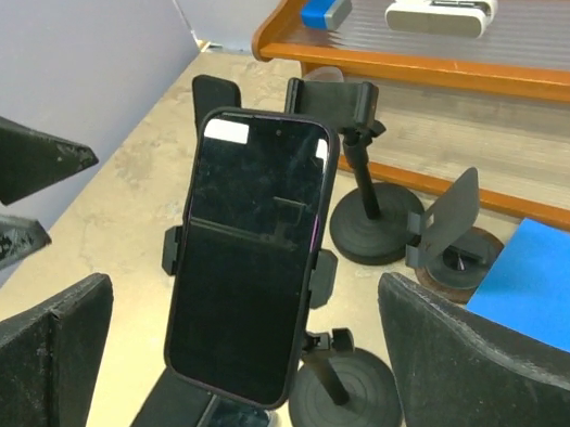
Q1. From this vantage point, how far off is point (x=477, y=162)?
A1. The camera sees point (x=477, y=162) at a depth of 23.0 inches.

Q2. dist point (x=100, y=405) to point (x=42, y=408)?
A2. The real-world distance between point (x=100, y=405) and point (x=42, y=408) is approximately 20.6 inches.

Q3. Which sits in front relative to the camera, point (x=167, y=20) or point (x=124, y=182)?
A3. Of the two, point (x=167, y=20) and point (x=124, y=182), the one nearest the camera is point (x=124, y=182).

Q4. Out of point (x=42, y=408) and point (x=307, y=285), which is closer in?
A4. Of point (x=42, y=408) and point (x=307, y=285), the one in front from the camera's view is point (x=42, y=408).

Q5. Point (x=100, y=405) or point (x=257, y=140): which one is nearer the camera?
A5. Weighing point (x=100, y=405) against point (x=257, y=140) for camera distance, the nearer is point (x=257, y=140).

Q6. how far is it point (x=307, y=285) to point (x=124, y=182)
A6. The estimated distance from point (x=124, y=182) to point (x=307, y=285) is 25.0 inches.

